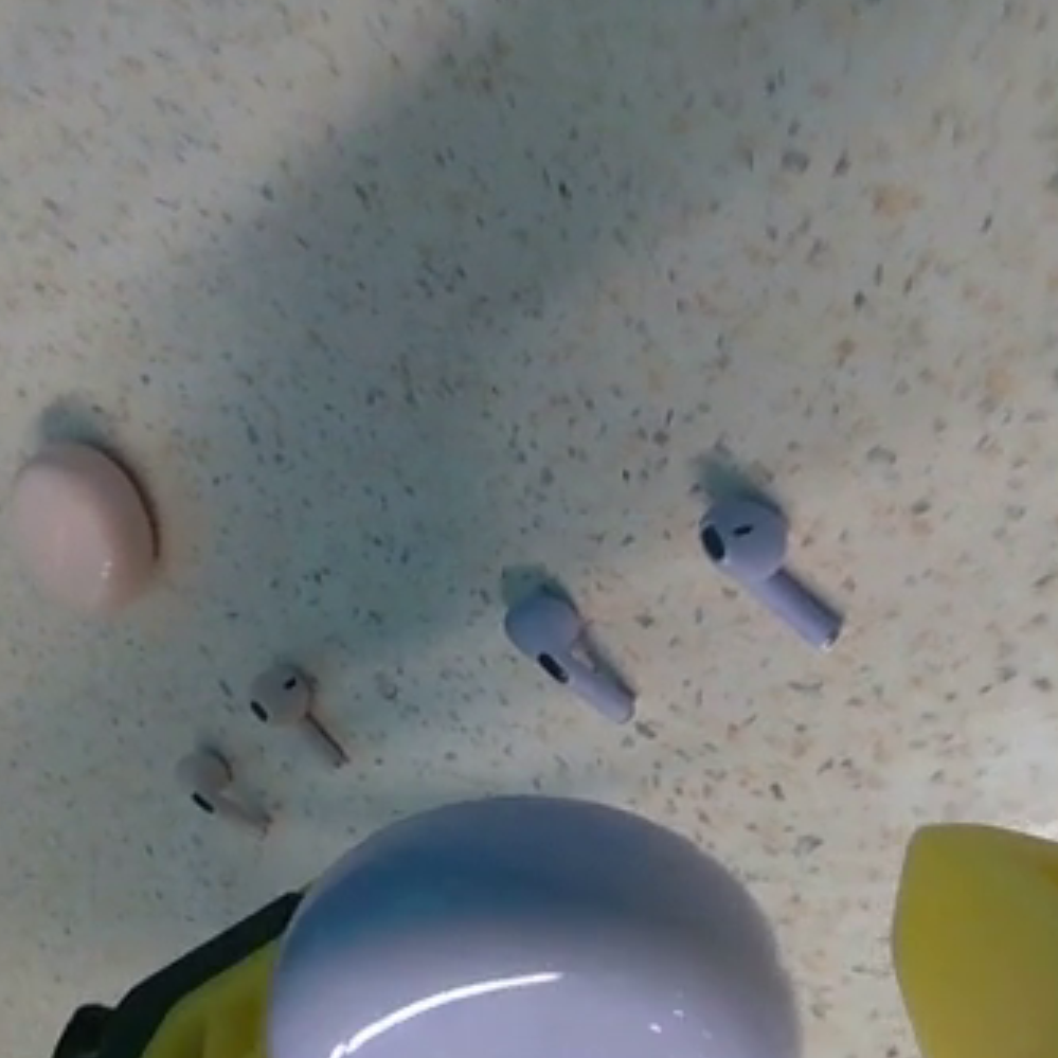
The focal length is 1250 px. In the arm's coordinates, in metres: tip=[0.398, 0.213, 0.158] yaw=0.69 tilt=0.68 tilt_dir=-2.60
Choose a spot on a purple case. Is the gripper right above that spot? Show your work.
Purple case: pixel (529, 989)
Spot straight below the gripper: (980, 387)
Offset right in the image ≈ 0.004 m
Offset up in the image ≈ -0.015 m
Image right, in the arm's axes = (cos(yaw), sin(yaw)) = (cos(0.69), sin(0.69)) = (0.771, 0.637)
Image up, in the arm's axes = (-sin(yaw), cos(yaw)) = (-0.637, 0.771)
Move = offset right × image right + offset up × image up = 0.004 × (0.771, 0.637) + (-0.015) × (-0.637, 0.771) = (0.013, -0.009) m
Target = tip + move = (0.398, 0.213) + (0.013, -0.009) = (0.411, 0.204) m
Distance to move = √(0.013² + (-0.009)²) = 0.016 m
Lined up (within 0.02 m)? 0.016 < 0.02, so yes
